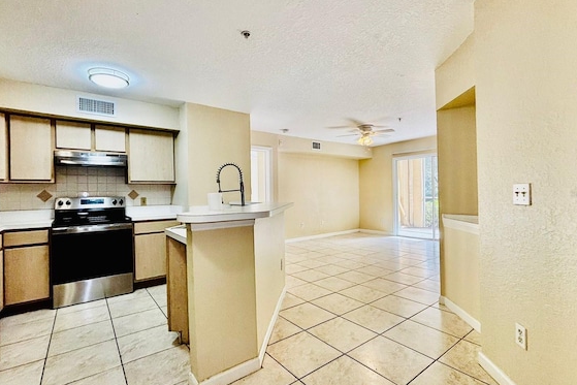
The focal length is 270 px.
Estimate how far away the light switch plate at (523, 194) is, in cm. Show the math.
Endpoints: (522, 183), (522, 206)
Real size ≈ 12.1 cm
Size in pixels = 206 - 183 = 23 px
Depth = focal length * real size / size in pixels = 270 * 12.1 / 23 = 142.0 cm
